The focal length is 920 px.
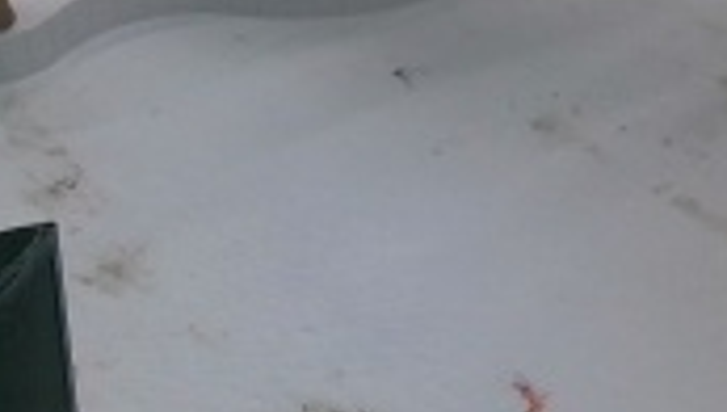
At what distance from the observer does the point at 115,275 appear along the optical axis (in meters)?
0.229

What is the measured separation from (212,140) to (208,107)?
18 millimetres

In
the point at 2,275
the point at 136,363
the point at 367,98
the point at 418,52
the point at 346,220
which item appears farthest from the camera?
the point at 418,52

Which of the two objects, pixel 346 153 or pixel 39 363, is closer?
pixel 39 363

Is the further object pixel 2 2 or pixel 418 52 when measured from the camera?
pixel 418 52

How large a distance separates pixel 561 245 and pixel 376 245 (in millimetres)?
51

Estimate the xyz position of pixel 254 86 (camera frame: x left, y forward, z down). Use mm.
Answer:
(36, 299, -39)

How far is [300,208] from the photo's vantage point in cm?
25.4

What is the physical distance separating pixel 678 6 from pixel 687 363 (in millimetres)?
191

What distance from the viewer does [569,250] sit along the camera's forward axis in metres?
0.249

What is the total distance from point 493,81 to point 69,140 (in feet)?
0.458

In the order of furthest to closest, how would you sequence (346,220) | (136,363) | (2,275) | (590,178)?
(590,178) → (346,220) → (136,363) → (2,275)

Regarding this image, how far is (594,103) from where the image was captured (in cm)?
30.7

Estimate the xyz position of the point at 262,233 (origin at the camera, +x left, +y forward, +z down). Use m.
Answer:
(0.027, 0.245, 0.008)

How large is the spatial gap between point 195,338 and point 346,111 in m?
0.104

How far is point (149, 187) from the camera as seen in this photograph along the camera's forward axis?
25.7 centimetres

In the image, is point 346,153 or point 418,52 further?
point 418,52

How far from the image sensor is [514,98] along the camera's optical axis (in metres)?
0.305

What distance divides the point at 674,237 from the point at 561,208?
32mm

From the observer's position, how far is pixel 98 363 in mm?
207

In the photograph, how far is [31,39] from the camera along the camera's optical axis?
0.962 ft

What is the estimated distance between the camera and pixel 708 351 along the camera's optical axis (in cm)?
22.5

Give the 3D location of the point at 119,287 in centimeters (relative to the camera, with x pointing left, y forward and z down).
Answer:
(6.1, 22.6, 2.1)
